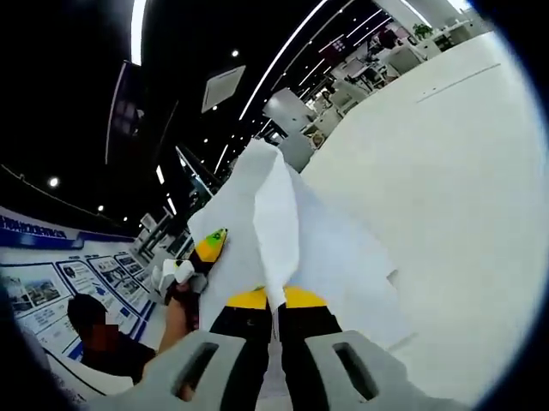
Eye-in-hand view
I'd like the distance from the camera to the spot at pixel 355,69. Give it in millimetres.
1993 millimetres.
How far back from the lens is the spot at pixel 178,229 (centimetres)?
433.1 centimetres.
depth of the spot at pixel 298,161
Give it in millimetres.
2064 millimetres.
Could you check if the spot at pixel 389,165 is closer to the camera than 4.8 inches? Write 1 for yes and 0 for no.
0
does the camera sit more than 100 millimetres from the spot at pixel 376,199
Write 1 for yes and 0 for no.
1
